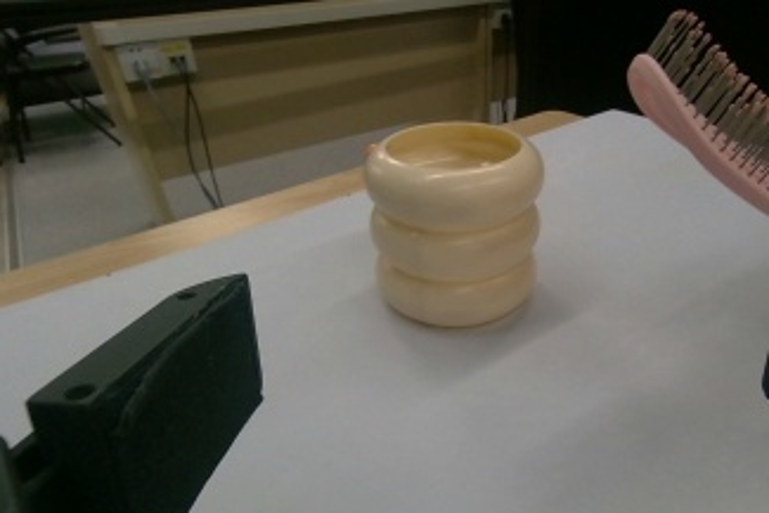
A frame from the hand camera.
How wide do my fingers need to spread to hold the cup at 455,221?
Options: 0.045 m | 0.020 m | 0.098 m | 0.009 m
0.098 m
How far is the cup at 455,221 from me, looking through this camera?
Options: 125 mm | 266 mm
266 mm
